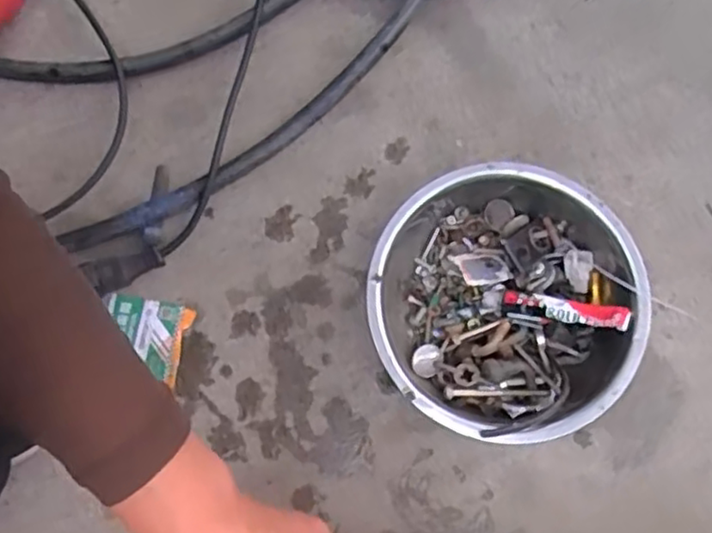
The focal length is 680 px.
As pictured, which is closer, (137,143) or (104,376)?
(104,376)

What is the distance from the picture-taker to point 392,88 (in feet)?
1.853

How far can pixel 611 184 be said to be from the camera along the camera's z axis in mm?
553

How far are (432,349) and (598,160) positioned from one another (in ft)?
0.690

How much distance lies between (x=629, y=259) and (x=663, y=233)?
0.106 metres

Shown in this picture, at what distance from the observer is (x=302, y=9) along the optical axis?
570 mm

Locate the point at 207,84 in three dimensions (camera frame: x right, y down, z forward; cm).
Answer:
(-12.2, -14.9, 56.1)

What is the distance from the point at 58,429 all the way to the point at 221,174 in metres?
0.258

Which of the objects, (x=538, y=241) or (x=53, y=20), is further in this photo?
(x=53, y=20)

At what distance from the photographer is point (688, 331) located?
53.1cm

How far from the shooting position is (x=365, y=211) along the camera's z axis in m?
0.549

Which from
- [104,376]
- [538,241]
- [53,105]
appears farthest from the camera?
[53,105]

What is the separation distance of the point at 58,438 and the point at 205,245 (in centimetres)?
23.6

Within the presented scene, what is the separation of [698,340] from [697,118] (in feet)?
0.606

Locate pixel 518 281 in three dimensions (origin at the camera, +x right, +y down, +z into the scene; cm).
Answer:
(11.7, 1.1, 49.1)

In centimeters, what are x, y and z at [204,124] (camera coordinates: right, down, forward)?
(-12.4, -11.6, 55.6)

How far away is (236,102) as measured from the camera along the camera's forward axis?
1.820 feet

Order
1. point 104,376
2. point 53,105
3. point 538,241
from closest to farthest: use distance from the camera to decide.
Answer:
1. point 104,376
2. point 538,241
3. point 53,105

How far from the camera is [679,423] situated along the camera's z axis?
0.520m

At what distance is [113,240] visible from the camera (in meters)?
0.527

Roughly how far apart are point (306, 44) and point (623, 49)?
0.873 ft

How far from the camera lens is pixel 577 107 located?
568 mm

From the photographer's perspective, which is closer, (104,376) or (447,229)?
(104,376)
